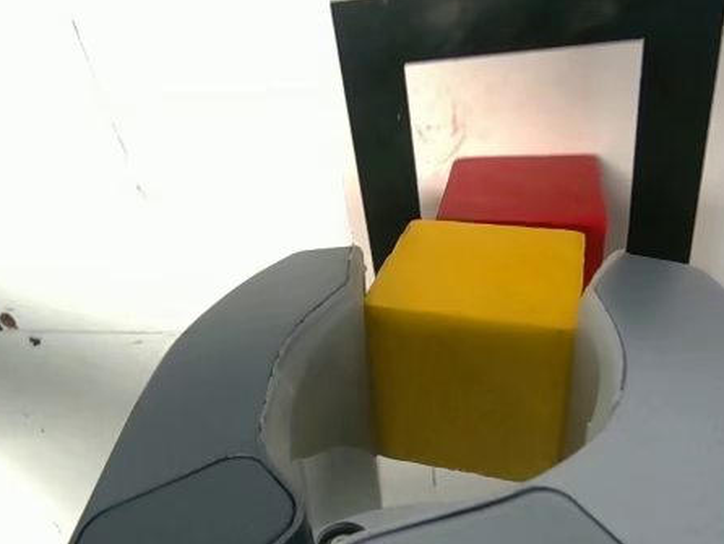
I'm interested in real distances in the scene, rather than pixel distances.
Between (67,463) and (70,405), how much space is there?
46mm

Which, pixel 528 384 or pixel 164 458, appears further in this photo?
pixel 528 384

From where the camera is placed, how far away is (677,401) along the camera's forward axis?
71 mm

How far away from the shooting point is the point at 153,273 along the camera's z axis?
23.7 centimetres

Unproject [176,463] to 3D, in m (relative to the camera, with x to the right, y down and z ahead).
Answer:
(-0.022, 0.023, 0.074)

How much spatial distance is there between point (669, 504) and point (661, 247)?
14.5cm

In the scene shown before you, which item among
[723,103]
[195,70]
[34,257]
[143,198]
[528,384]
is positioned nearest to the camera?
[528,384]

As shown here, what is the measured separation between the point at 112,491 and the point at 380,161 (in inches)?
5.52

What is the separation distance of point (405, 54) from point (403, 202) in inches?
1.73

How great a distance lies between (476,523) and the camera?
0.195 ft

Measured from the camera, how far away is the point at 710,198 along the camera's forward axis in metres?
0.178

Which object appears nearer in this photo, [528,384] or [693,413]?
[693,413]

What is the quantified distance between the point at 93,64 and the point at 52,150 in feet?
0.123

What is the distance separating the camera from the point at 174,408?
0.083 m

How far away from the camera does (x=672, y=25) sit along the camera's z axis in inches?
6.26

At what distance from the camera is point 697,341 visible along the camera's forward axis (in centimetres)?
8.0

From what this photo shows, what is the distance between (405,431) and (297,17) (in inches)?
4.65

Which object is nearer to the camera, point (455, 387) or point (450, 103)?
point (455, 387)

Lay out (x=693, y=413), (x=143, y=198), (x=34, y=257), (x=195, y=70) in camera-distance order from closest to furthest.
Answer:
(x=693, y=413)
(x=195, y=70)
(x=143, y=198)
(x=34, y=257)

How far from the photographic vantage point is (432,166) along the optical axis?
0.628 feet

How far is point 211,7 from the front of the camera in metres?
0.182

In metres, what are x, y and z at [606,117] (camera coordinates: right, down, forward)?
(0.066, -0.042, 0.173)

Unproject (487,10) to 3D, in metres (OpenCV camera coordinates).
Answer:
(0.032, -0.067, 0.167)
